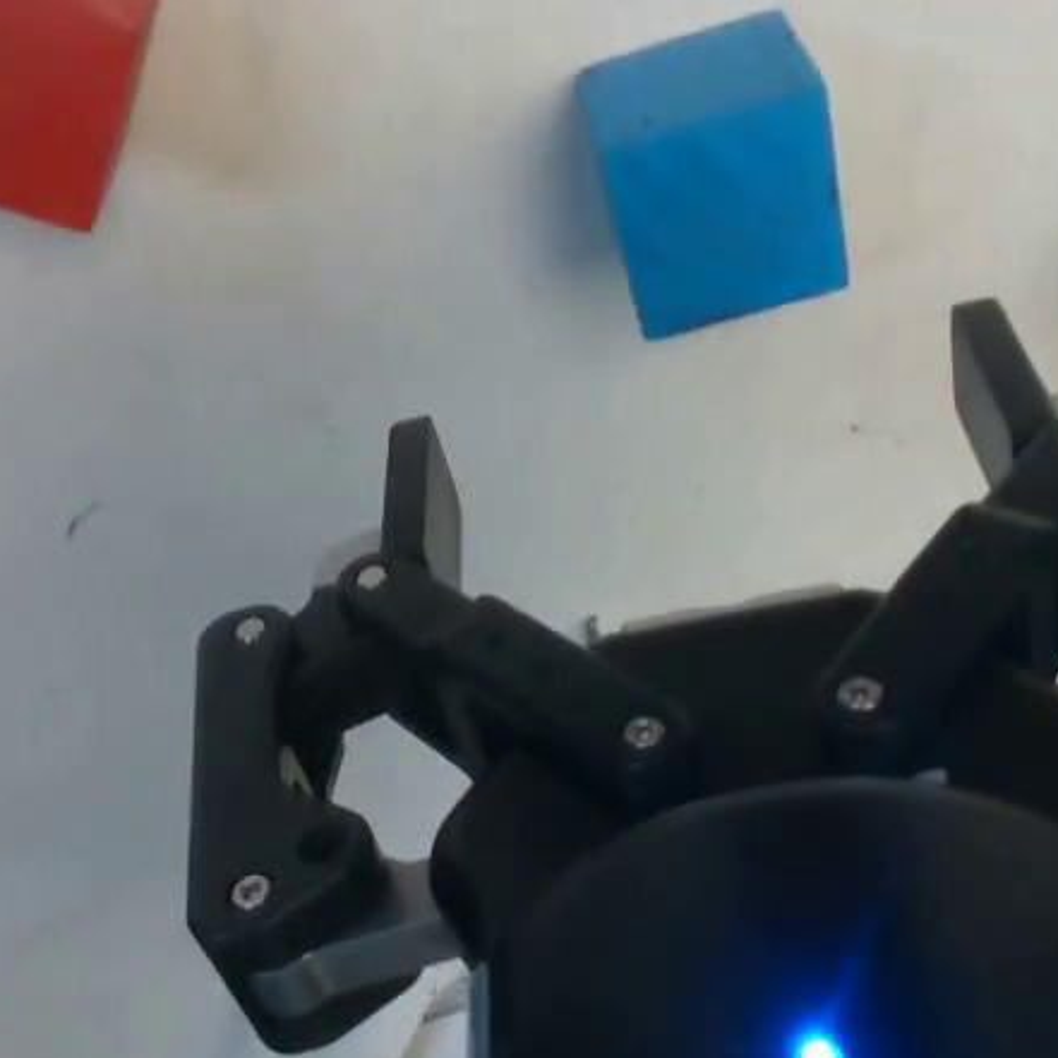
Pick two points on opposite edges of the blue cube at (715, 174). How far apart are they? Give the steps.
True size ≈ 4.8 cm
Edges: (610, 203), (833, 143)
Size in the image = sqrt((833 - 610)^2 + (203 - 143)^2) = 231 px
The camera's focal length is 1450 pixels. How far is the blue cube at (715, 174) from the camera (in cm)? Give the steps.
Depth = focal length * true size / size in the image = 1450 * 4.8 / 231 = 30.1 cm
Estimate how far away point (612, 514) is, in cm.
43.3
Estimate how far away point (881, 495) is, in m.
0.434
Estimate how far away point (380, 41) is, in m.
0.344
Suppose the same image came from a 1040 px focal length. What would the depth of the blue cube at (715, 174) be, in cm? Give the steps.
Depth = focal length * true size / size in the image = 1040 * 4.8 / 231 = 21.6 cm
